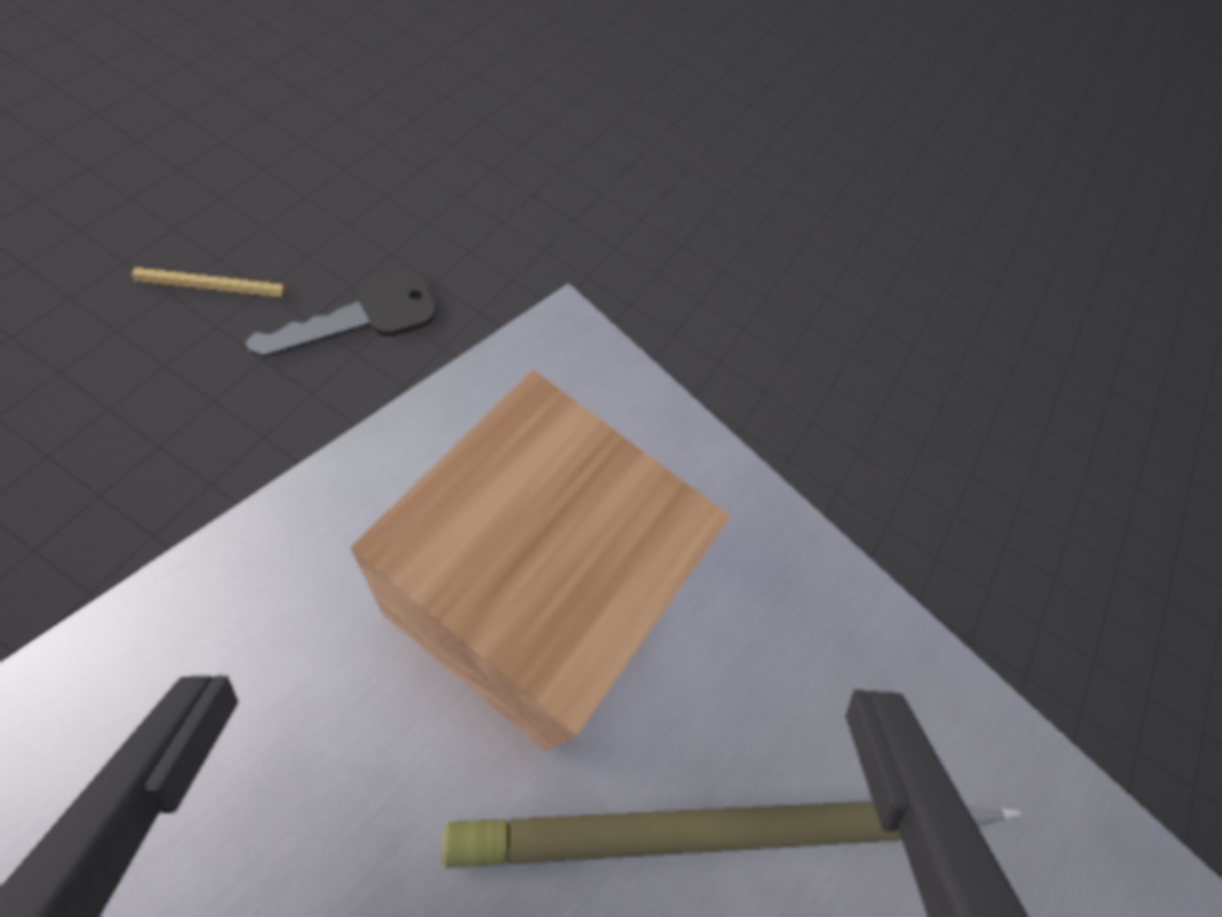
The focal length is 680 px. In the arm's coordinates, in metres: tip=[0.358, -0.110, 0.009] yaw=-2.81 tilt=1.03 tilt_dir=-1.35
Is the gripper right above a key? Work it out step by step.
Key: at (373, 311)
Going straight down, the gripper lands at: (515, 730)
Gap right in the image ≈ -0.051 m
Gap up in the image ≈ 0.112 m
Image right, in the arm's axes = (cos(yaw), sin(yaw)) = (cos(-2.81), sin(-2.81)) = (-0.946, -0.326)
Image up, in the arm's axes = (-sin(yaw), cos(yaw)) = (0.326, -0.946)
Move = gap right · image right + gap up · image up = -0.051 · (-0.946, -0.326) + 0.112 · (0.326, -0.946) = (0.085, -0.089) m
New position = tip + move = (0.358, -0.110) + (0.085, -0.089) = (0.443, -0.199) m
Length of the move = √(0.085² + (-0.089)²) = 0.123 m
Lined up (within 0.02 m)? 0.123 ≥ 0.02, so no
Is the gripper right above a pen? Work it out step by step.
Pen: at (669, 832)
Going straight down, the gripper lands at: (515, 730)
Gap right in the image ≈ 0.035 m
Gap up in the image ≈ -0.019 m
Image right, in the arm's axes = (cos(yaw), sin(yaw)) = (cos(-2.81), sin(-2.81)) = (-0.946, -0.326)
Image up, in the arm's axes = (-sin(yaw), cos(yaw)) = (0.326, -0.946)
Move = gap right · image right + gap up · image up = 0.035 · (-0.946, -0.326) + (-0.019) · (0.326, -0.946) = (-0.039, 0.007) m
New position = tip + move = (0.358, -0.110) + (-0.039, 0.007) = (0.319, -0.103) m
Length of the move = √((-0.039)² + 0.007²) = 0.040 m
Lined up (within 0.02 m)? 0.040 ≥ 0.02, so no
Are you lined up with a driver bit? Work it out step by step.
Driver bit: at (208, 282)
Going straight down, the gripper lands at: (515, 730)
Gap right in the image ≈ -0.096 m
Gap up in the image ≈ 0.114 m
Image right, in the arm's axes = (cos(yaw), sin(yaw)) = (cos(-2.81), sin(-2.81)) = (-0.946, -0.326)
Image up, in the arm's axes = (-sin(yaw), cos(yaw)) = (0.326, -0.946)
Move = gap right · image right + gap up · image up = -0.096 · (-0.946, -0.326) + 0.114 · (0.326, -0.946) = (0.128, -0.077) m
New position = tip + move = (0.358, -0.110) + (0.128, -0.077) = (0.486, -0.187) m
Length of the move = √(0.128² + (-0.077)²) = 0.149 m
Lined up (within 0.02 m)? 0.149 ≥ 0.02, so no
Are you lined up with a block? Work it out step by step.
Block: at (538, 557)
Going straight down, the gripper lands at: (515, 730)
Gap right in the image ≈ -0.001 m
Gap up in the image ≈ 0.026 m
Image right, in the arm's axes = (cos(yaw), sin(yaw)) = (cos(-2.81), sin(-2.81)) = (-0.946, -0.326)
Image up, in the arm's axes = (-sin(yaw), cos(yaw)) = (0.326, -0.946)
Move = gap right · image right + gap up · image up = -0.001 · (-0.946, -0.326) + 0.026 · (0.326, -0.946) = (0.009, -0.024) m
New position = tip + move = (0.358, -0.110) + (0.009, -0.024) = (0.367, -0.134) m
Length of the move = √(0.009² + (-0.024)²) = 0.026 m
Lined up (within 0.02 m)? 0.026 ≥ 0.02, so no
